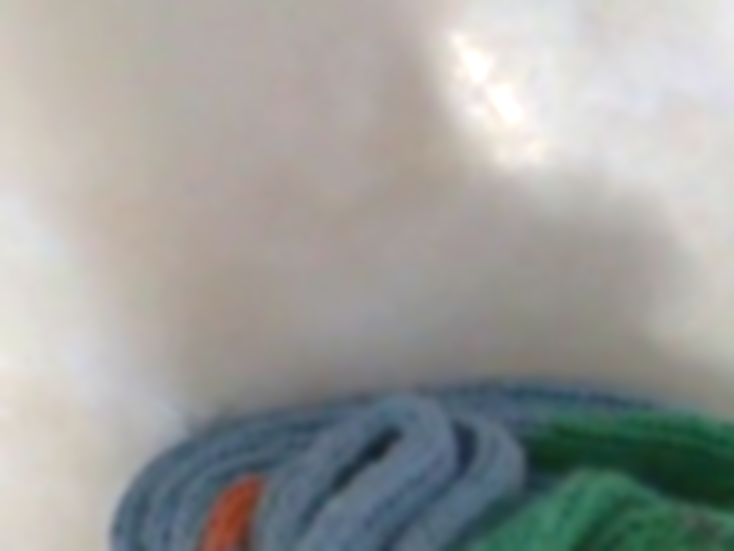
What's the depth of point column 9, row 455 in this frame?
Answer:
Roughly 0.094 meters from the viewpoint.
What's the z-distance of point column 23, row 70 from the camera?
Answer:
The camera is 0.075 meters from point column 23, row 70.
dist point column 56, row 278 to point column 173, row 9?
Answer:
Around 0.024 meters, point to point.
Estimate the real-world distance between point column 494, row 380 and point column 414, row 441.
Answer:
About 0.016 meters apart.
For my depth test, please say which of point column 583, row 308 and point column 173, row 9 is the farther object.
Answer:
That's point column 583, row 308.
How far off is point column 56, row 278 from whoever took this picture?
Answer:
It's about 0.084 meters away.
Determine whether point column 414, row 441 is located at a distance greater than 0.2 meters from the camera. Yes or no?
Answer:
no
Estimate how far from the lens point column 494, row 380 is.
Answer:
It's 0.099 meters away.
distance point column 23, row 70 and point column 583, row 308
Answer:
My estimate is 0.050 meters.
